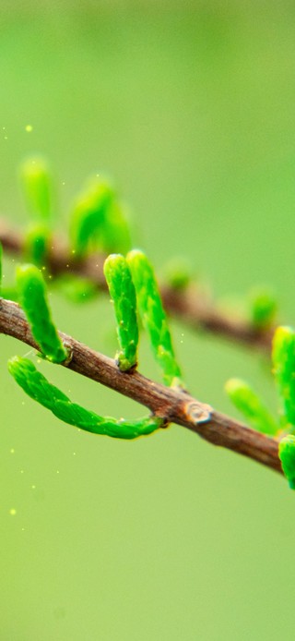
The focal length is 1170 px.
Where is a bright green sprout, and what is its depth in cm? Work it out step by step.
Position in the image: (73, 408)
Opposite edges: (10, 373), (147, 434)
Size in the image = sqrt((147 - 10)**2 + (434 - 373)**2) = 150 px
True size ~ 1.5 cm
Depth = focal length * true size / size in the image = 1170 * 1.5 / 150 = 11.7 cm
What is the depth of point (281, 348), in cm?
13.0
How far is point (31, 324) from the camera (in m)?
0.112
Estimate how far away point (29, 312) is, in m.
0.111
